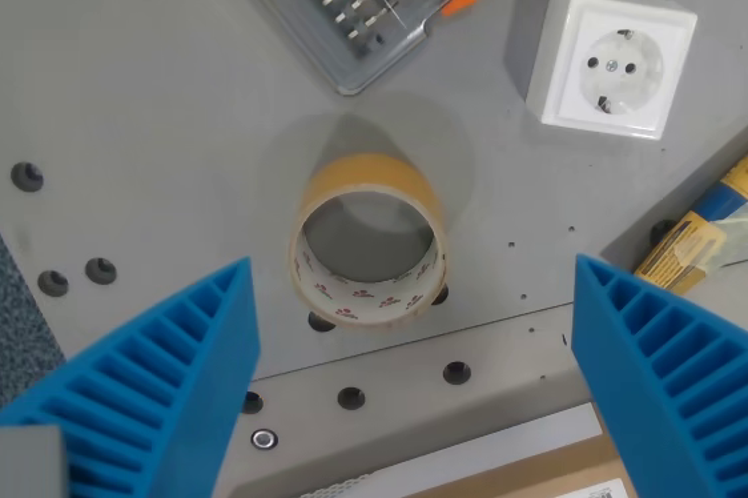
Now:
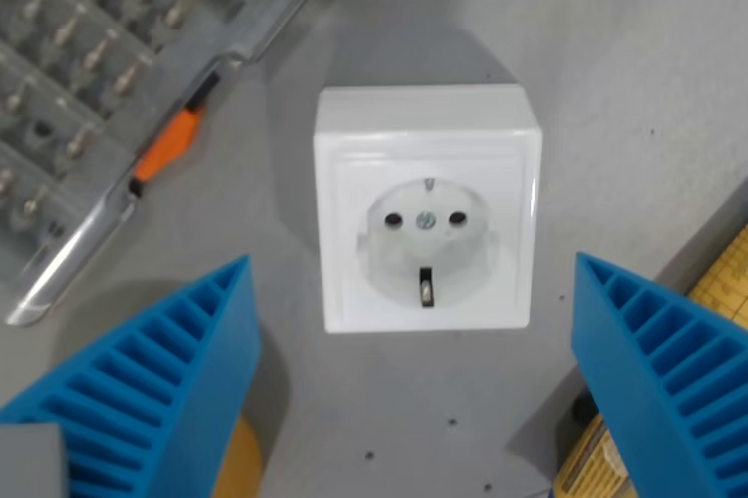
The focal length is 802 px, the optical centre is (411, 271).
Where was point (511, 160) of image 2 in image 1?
[679, 29]
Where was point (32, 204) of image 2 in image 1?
[374, 19]
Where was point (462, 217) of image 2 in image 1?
[633, 67]
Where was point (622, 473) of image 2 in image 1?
[684, 264]
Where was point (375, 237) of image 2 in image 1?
[583, 69]
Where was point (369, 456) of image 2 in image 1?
[511, 244]
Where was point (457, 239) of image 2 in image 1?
[626, 81]
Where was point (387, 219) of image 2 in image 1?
[590, 60]
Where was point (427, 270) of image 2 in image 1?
[604, 98]
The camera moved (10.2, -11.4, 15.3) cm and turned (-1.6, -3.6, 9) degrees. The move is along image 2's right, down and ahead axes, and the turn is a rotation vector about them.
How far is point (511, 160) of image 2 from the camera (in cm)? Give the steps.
In image 1: (679, 29)
Lens distortion: small
Corrected for the turn = (679, 29) rotated by (1.6, 3.6, -9) degrees = (694, -46)
Disparity in y = -46 - 160 = -206 px
Pixels from centre = -46 - 271 = -317 px
Depth = (focal length * move down - pixels from centre * move ahead) / disparity = (802 * (-11.4) - (-317) * 15.3) / (-206) = (-9142.8 - (-4850.1)) / (-206) = -4292.7 / (-206) = 20.8 cm
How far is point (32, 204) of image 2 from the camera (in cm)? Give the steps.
In image 1: (374, 19)
Lens distortion: small
Corrected for the turn = (374, 19) rotated by (1.6, 3.6, -9) degrees = (383, 0)
Disparity in x = 383 - 32 = 351 px
Pixels from centre = 383 - 411 = -28 px
Depth = (focal length * move right - pixels from centre * move ahead) / disparity = (802 * 10.2 - (-28) * 15.3) / 351 = (8180.4 - (-428.4)) / 351 = 8608.8 / 351 = 24.5 cm
